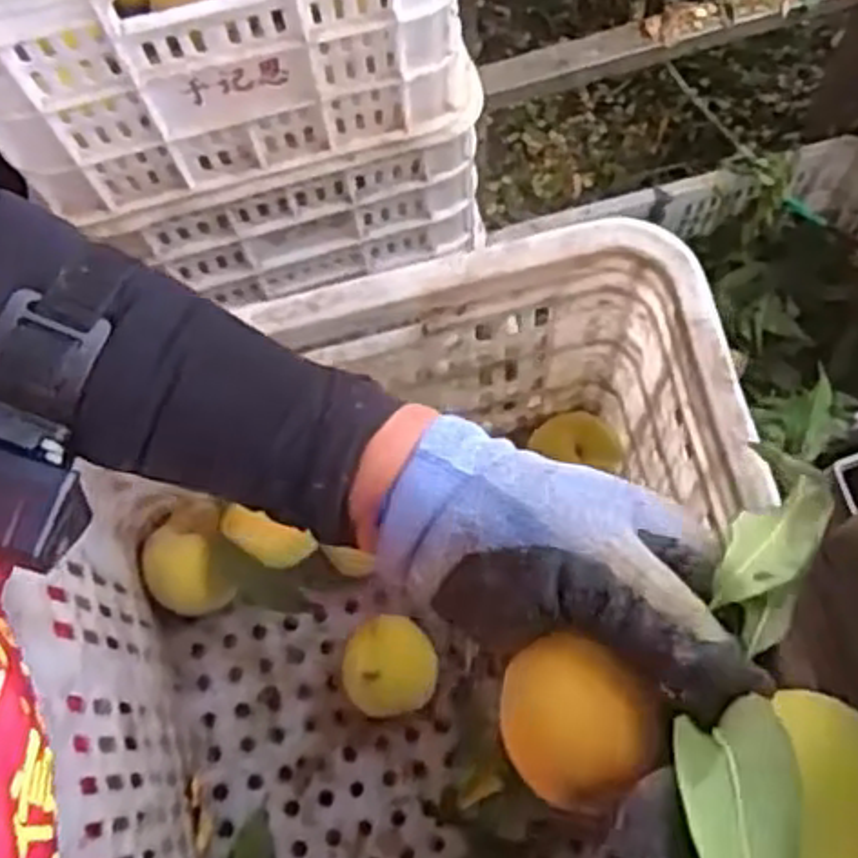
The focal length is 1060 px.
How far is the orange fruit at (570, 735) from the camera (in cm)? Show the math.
Edge pixels: (580, 636), (580, 813)
True span: about 5.5 cm
Apparent span = 813 - 636 = 177 px
Distance from the camera = focal length * true span / apparent span = 1060 * 5.5 / 177 = 32.9 cm
